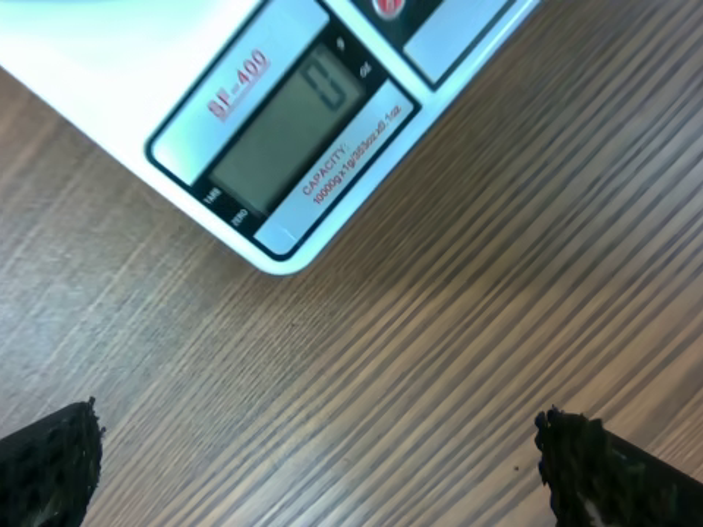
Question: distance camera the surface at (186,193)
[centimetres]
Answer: 14.2 centimetres.

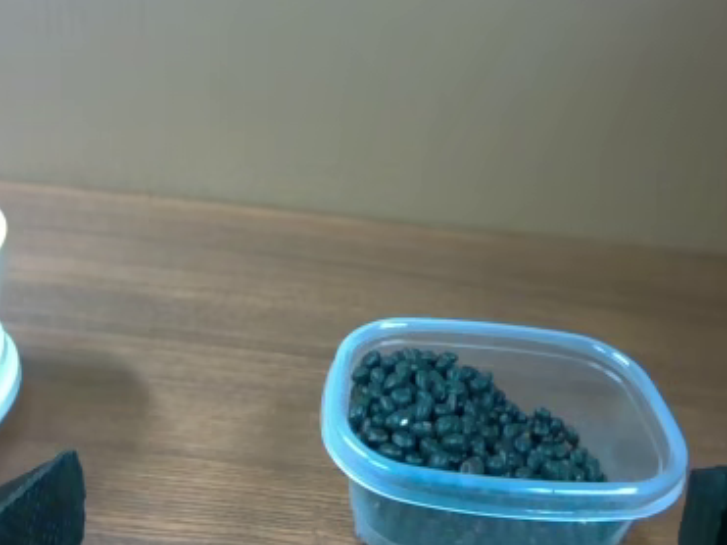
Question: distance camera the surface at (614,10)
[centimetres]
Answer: 53.8 centimetres.

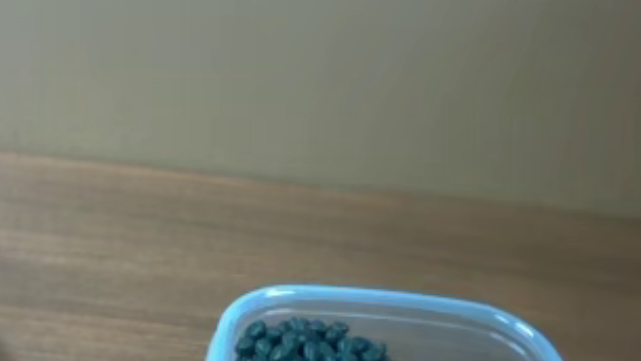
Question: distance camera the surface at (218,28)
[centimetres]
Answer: 58.6 centimetres.

